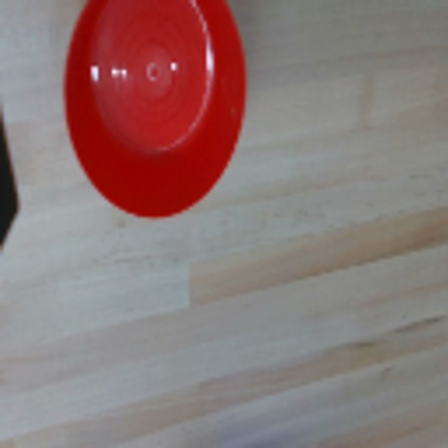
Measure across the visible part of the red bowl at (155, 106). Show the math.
Real size ≈ 11.9 cm
Edge pixels: (68, 108), (243, 108)
Apparent size = 243 − 68 = 175 px
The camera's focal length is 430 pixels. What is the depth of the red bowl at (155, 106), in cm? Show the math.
Distance from the camera = focal length × real size ÷ apparent size = 430 × 11.9 ÷ 175 = 29.2 cm
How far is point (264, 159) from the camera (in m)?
0.36
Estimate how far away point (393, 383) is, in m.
0.52
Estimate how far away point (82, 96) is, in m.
0.29
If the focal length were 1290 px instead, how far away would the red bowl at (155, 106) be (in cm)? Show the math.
Distance from the camera = focal length × real size ÷ apparent size = 1290 × 11.9 ÷ 175 = 87.7 cm
